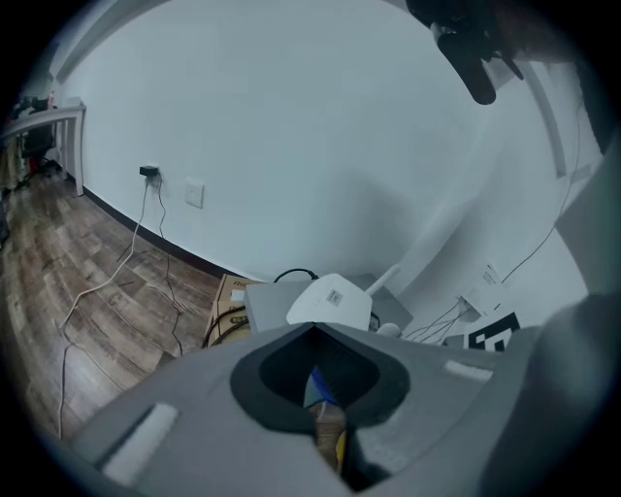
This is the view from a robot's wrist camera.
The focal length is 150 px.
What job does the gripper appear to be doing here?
Unclear, perhaps handling a brown-handled tool
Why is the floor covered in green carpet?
The floor isn't green carpet; it has a brown wood-plank look.
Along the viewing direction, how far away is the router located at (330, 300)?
Roughly 25.6 cm.
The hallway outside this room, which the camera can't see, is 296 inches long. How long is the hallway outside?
296 inches
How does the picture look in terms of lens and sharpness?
Fisheye view, dark corners, somewhat soft
